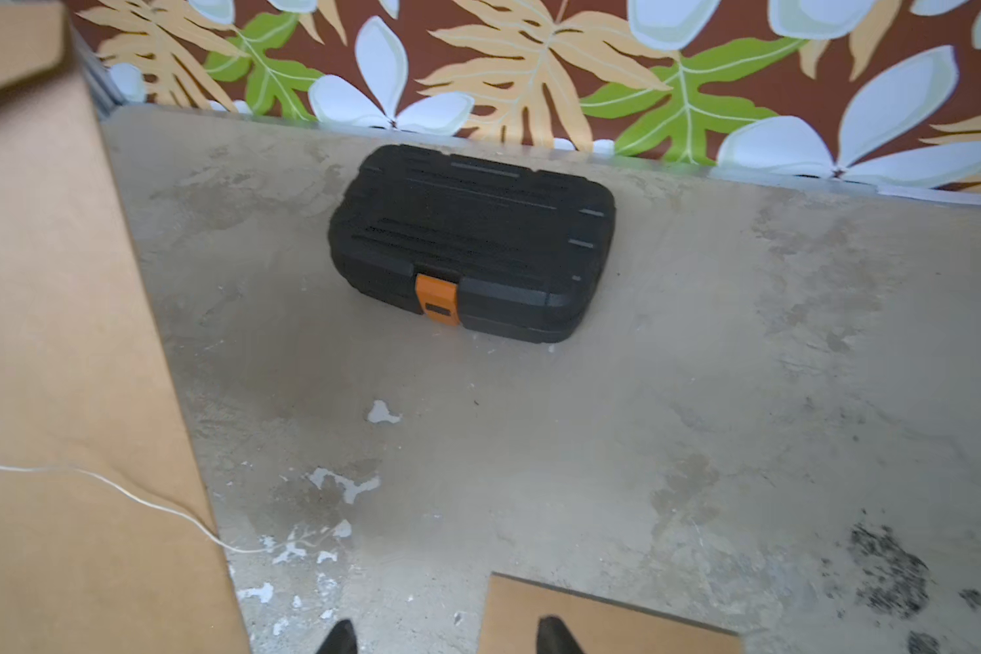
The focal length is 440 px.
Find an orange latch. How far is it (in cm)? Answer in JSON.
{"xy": [439, 292], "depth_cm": 38.4}
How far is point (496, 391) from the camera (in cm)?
39.9
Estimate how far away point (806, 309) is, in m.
0.395
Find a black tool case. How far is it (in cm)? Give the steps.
Location: (474, 241)
Opposite edges: (335, 213), (602, 269)
Span in the image = sqrt((602 - 335)^2 + (269 - 213)^2) = 273 px
Actual span ≈ 24.8 cm
Distance from the camera = focal length * actual span / span in the image = 440 * 24.8 / 273 = 40.0 cm
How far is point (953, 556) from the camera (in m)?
0.306
